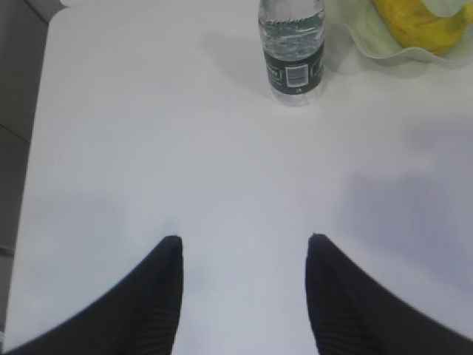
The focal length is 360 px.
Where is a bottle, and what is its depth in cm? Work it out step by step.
Location: (293, 52)
Opposite edges: (263, 51), (323, 51)
Apparent size = 323 - 263 = 60 px
Real size ≈ 5.5 cm
Depth = focal length * real size / apparent size = 360 * 5.5 / 60 = 33.0 cm
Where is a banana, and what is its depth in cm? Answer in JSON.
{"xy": [421, 22], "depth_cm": 36.3}
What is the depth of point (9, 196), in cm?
100.6
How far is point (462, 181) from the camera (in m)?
0.331
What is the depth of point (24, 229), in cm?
40.5
